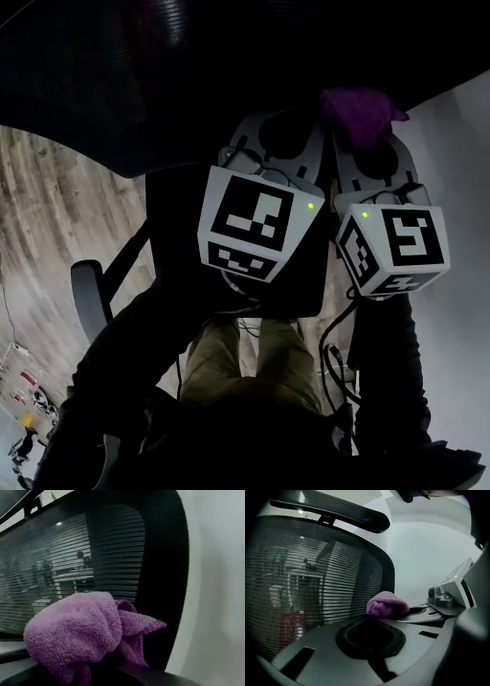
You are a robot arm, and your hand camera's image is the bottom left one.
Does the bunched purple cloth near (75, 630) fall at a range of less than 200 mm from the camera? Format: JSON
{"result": true}
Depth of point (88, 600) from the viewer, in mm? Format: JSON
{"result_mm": 88}
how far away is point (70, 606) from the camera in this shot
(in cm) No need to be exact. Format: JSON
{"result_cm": 8}
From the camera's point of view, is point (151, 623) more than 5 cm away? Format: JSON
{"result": true}
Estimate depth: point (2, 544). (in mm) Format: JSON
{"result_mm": 159}
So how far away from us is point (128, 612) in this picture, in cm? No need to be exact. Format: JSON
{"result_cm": 10}
